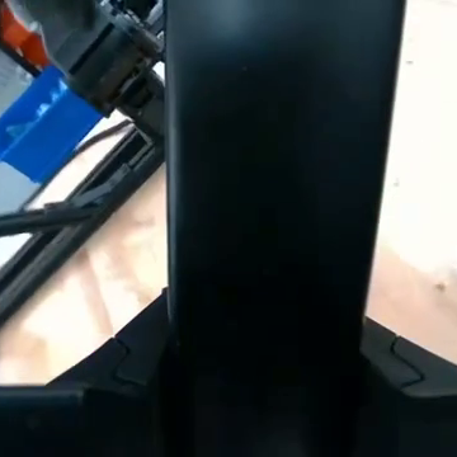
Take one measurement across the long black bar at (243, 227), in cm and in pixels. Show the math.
Real size ~ 3.3 cm
Opposite edges: (169, 227), (376, 228)
Size in the image = sqrt((376 - 169)**2 + (228 - 227)**2) = 207 px
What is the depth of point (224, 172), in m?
0.063
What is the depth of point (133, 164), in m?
0.480
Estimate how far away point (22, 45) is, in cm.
217.2
